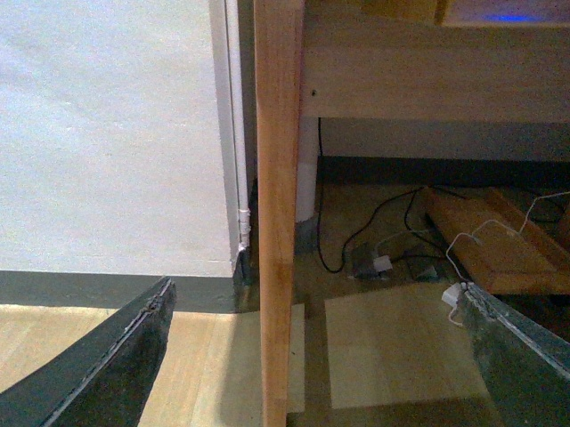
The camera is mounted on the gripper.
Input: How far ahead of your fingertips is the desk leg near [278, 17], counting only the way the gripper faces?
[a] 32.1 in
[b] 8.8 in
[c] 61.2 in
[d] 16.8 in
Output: b
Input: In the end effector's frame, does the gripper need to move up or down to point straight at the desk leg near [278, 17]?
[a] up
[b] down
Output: a
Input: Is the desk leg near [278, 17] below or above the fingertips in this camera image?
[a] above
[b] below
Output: a
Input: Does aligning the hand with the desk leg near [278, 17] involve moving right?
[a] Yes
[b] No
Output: b
